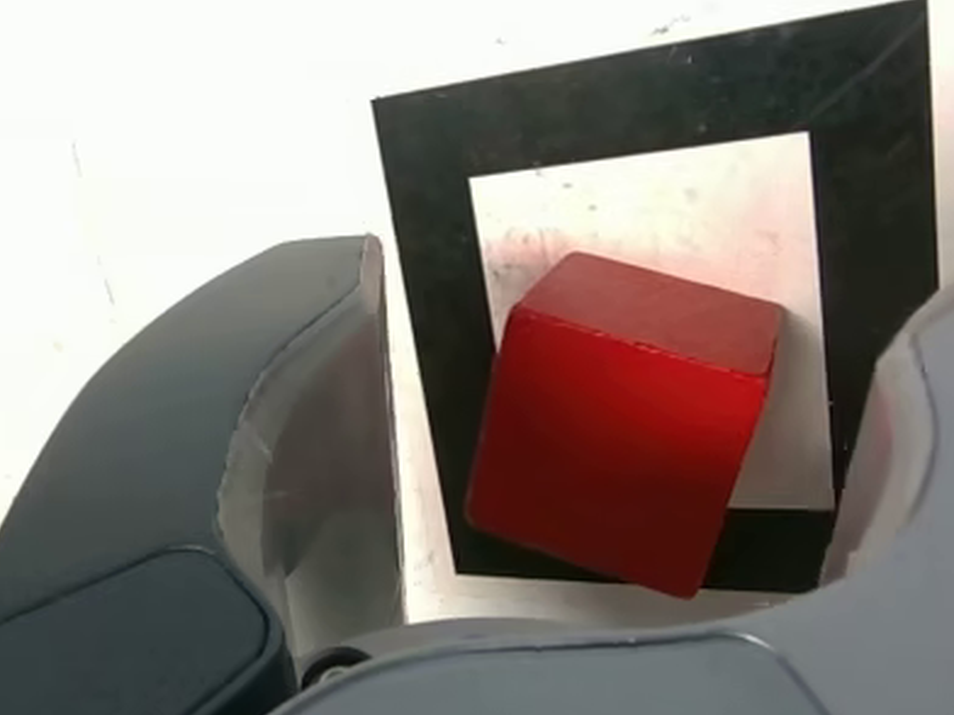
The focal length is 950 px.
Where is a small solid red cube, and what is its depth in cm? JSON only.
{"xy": [631, 370], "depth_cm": 14.6}
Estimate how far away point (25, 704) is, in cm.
6.5
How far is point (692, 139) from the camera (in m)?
0.167
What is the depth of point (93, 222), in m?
0.230
